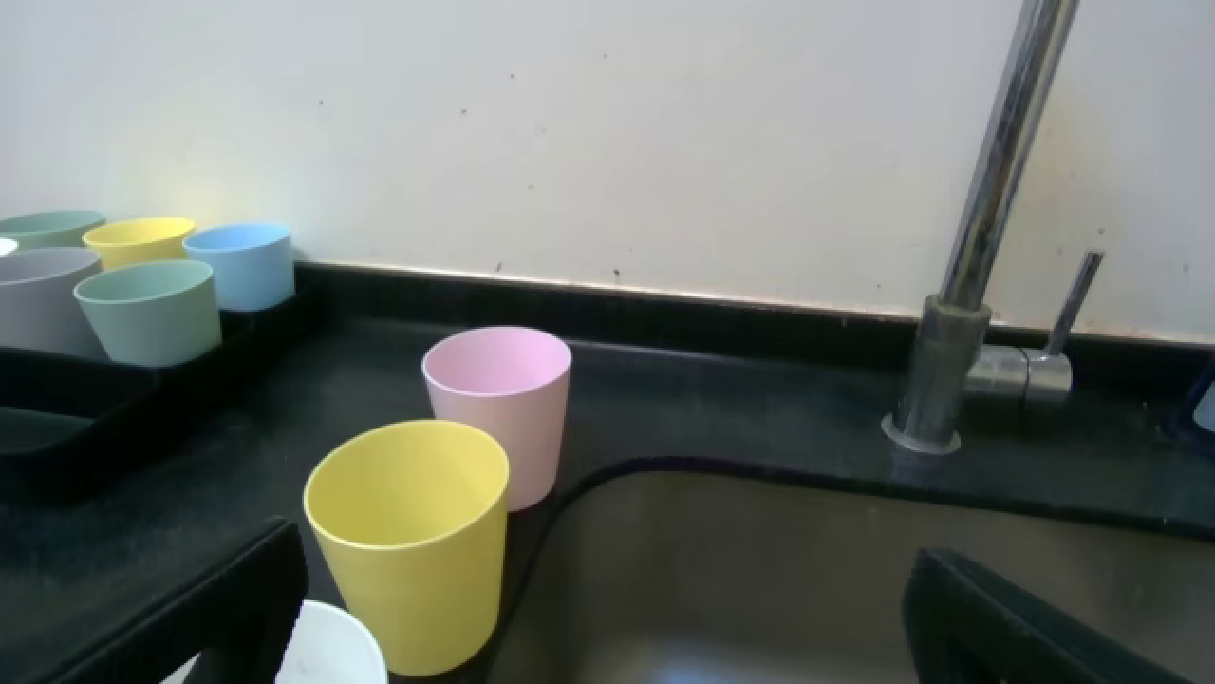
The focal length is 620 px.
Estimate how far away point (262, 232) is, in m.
0.537
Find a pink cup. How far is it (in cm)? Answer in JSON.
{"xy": [496, 369], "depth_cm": 36.3}
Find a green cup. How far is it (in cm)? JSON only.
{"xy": [149, 304], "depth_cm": 38.7}
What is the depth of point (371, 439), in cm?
26.7
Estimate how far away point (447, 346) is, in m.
0.346
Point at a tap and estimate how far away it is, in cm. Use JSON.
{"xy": [959, 367], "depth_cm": 38.1}
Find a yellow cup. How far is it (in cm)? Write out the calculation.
Location: (407, 487)
Edge pixels: (382, 428), (476, 650)
Size in the image = sqrt((476 - 382)**2 + (650 - 428)**2) = 241 px
Physical size ~ 10.2 cm
Depth = focal length * physical size / size in the image = 620 * 10.2 / 241 = 26.2 cm
